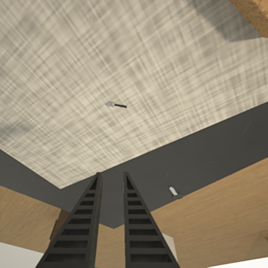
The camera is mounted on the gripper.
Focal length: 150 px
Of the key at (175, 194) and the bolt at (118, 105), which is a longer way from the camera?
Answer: The key.
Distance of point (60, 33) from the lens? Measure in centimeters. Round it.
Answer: Approx. 16 centimeters.
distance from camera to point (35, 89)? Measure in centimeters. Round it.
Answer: Approx. 19 centimeters.
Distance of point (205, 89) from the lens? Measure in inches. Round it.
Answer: Approx. 8 inches.
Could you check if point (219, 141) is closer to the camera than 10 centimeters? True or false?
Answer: False.
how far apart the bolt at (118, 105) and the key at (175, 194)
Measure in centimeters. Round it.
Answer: Approx. 26 centimeters.
